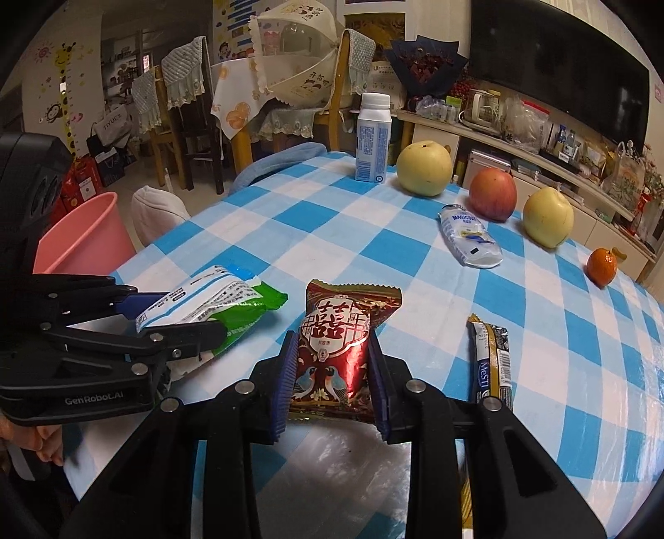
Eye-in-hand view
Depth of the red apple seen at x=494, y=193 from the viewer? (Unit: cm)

I'd estimate 26.9 cm.

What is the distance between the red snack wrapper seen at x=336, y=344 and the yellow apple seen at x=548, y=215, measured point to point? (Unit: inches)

Around 12.4 in, point to point.

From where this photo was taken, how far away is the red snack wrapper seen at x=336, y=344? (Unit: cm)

The camera is 10.5 cm from the red snack wrapper seen at x=336, y=344.

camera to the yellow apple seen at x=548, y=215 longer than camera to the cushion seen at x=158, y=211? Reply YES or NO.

NO

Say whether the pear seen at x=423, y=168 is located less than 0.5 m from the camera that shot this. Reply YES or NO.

YES

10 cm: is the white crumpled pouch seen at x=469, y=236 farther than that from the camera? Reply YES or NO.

YES

